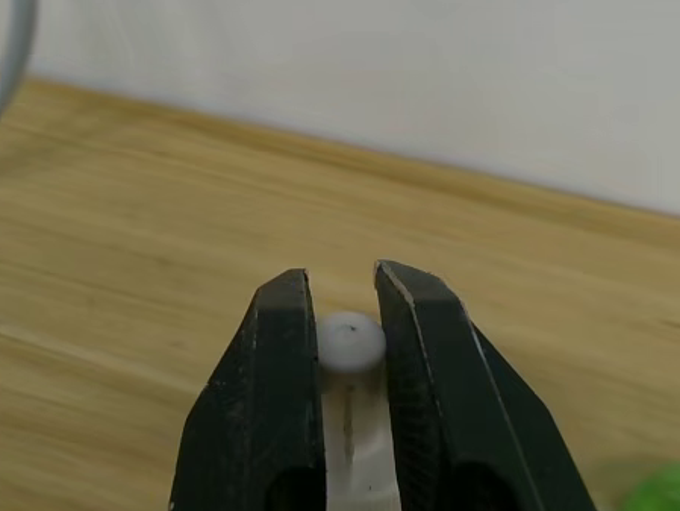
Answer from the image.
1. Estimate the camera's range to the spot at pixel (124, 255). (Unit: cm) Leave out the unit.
16.6
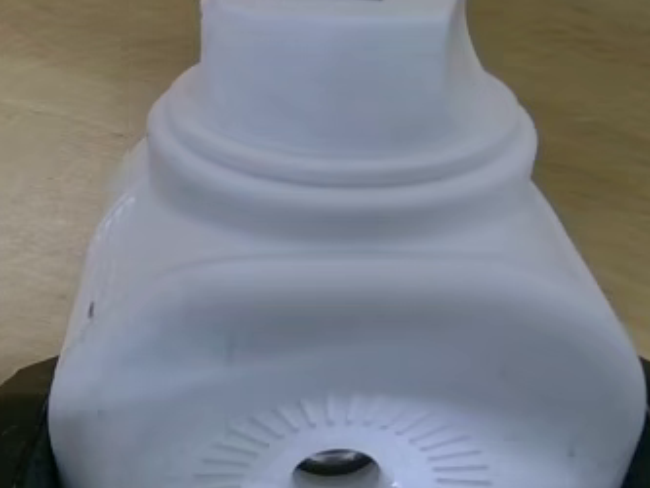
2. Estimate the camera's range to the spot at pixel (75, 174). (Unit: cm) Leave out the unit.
10.7
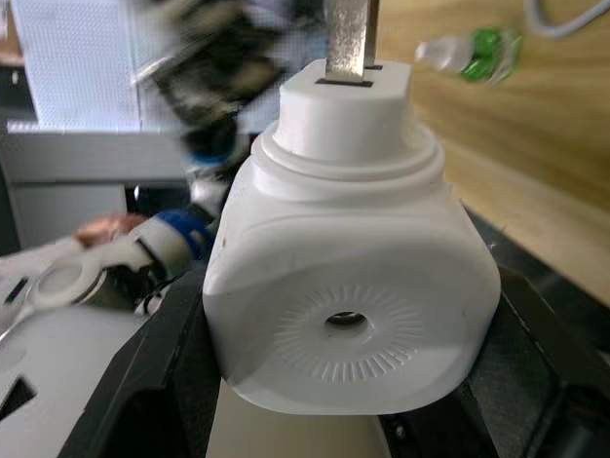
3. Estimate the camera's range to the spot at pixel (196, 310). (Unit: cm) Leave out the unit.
7.3
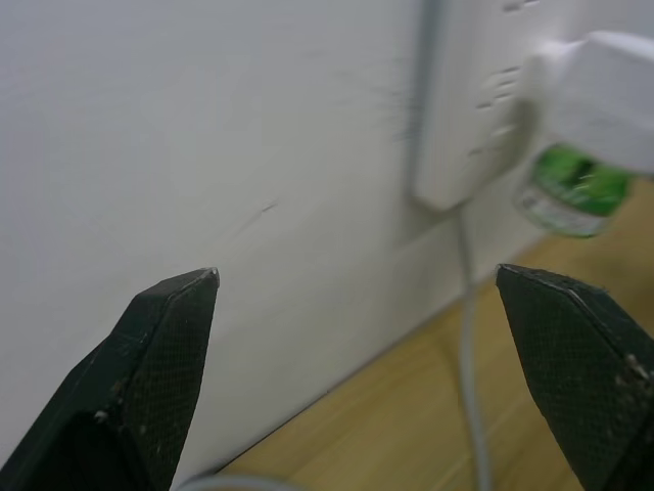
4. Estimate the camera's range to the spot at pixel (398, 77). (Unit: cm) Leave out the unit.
19.0
